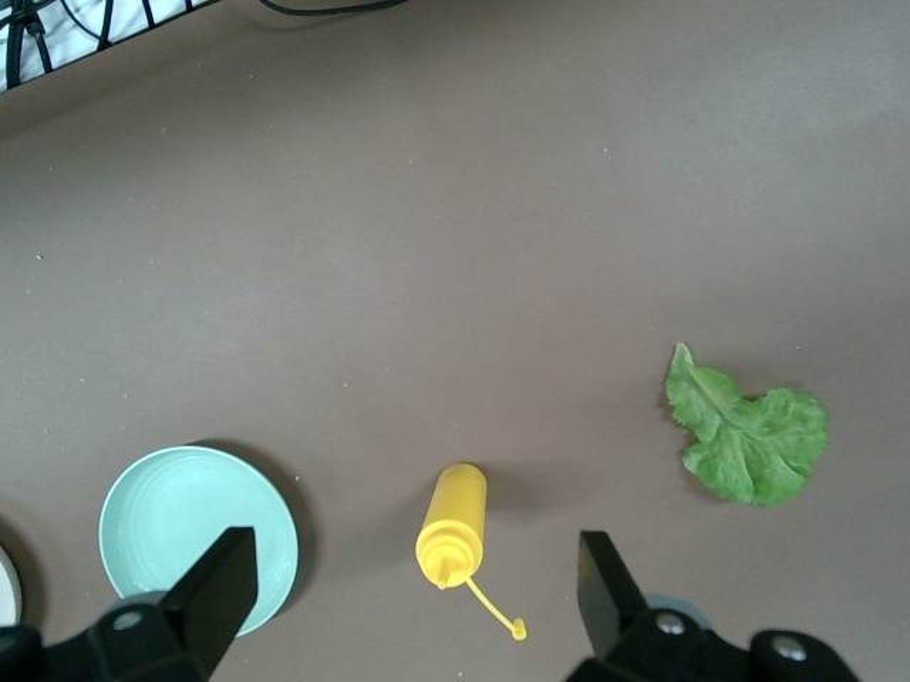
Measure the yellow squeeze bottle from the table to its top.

approx. 15.4 centimetres

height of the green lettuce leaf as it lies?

approx. 2.2 centimetres

